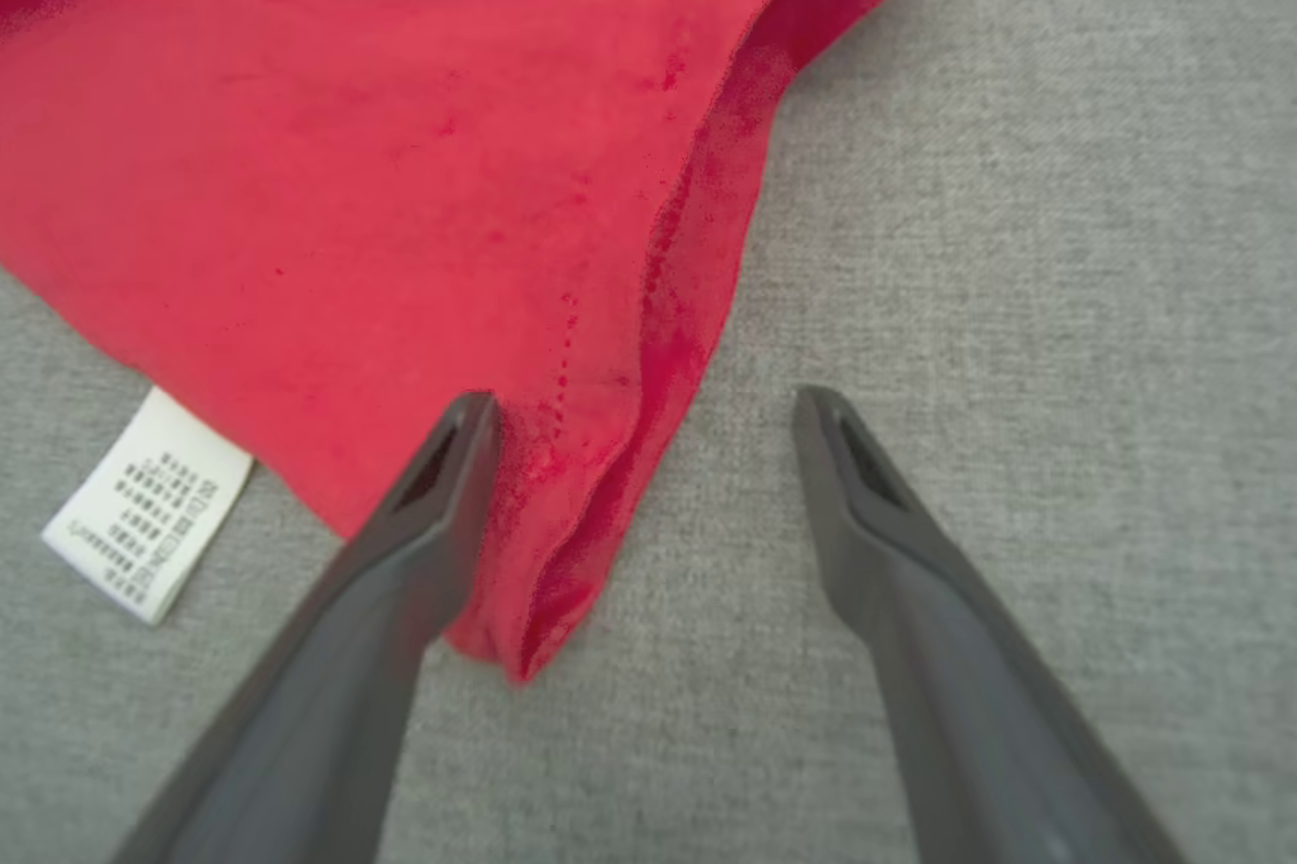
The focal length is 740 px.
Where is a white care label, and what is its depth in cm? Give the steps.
Location: (133, 526)
Opposite edges: (95, 584), (209, 429)
Size in the image = √((209 - 95)² + (584 - 429)²) = 192 px
Real size ≈ 3.0 cm
Distance from the camera = focal length × real size / size in the image = 740 × 3.0 / 192 = 11.6 cm
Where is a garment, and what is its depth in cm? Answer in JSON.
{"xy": [326, 80], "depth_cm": 13.8}
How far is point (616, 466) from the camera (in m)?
0.103
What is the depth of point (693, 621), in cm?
9.6
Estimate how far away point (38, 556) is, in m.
0.122
